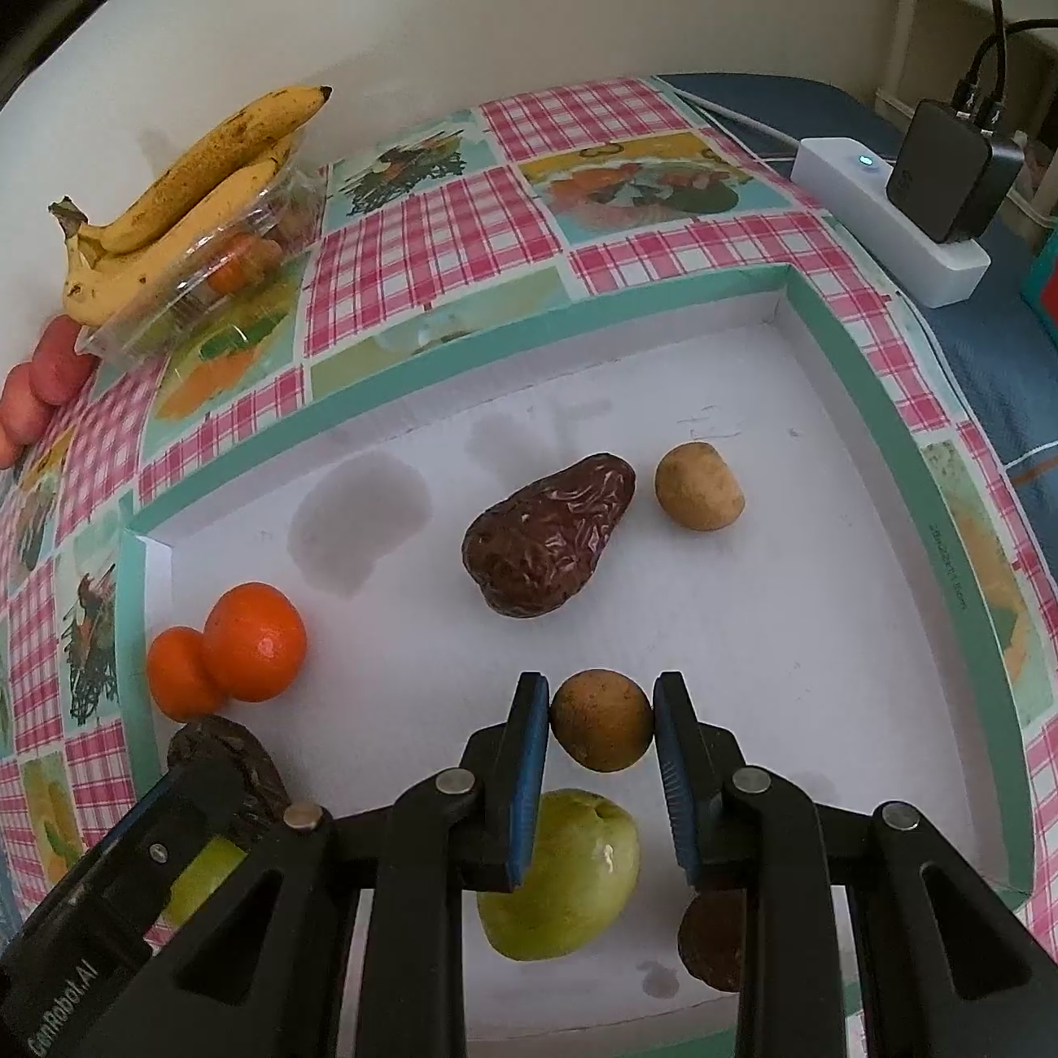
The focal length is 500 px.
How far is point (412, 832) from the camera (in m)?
0.065
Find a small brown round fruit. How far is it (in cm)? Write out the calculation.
Pixel: (599, 714)
Endpoints: (564, 681), (640, 757)
Apparent span = sqrt((640 - 564)^2 + (757 - 681)^2) = 107 px
Real span: about 2.6 cm
Distance = focal length * real span / apparent span = 500 * 2.6 / 107 = 12.1 cm
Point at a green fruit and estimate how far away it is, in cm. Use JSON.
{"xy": [581, 876], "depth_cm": 9.5}
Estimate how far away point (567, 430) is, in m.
0.163
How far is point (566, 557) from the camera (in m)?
0.126
